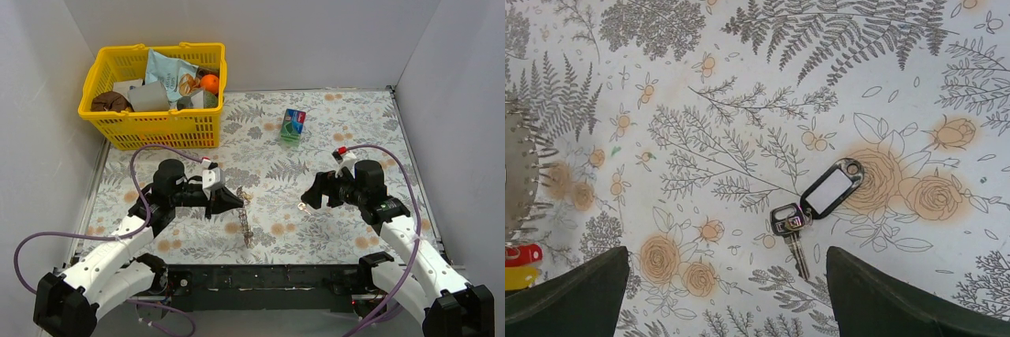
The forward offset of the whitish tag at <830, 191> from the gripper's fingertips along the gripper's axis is 8.1 cm.
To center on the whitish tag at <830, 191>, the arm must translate right.
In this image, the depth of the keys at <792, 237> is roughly 24.9 cm.
